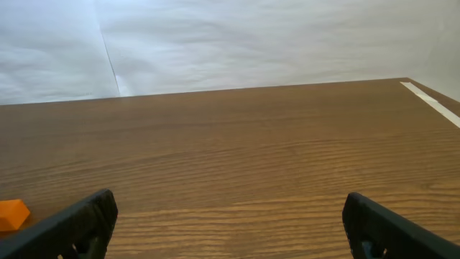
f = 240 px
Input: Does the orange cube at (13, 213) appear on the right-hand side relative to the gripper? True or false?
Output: false
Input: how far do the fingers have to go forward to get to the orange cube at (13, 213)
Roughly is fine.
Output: About 0.10 metres, forward only.
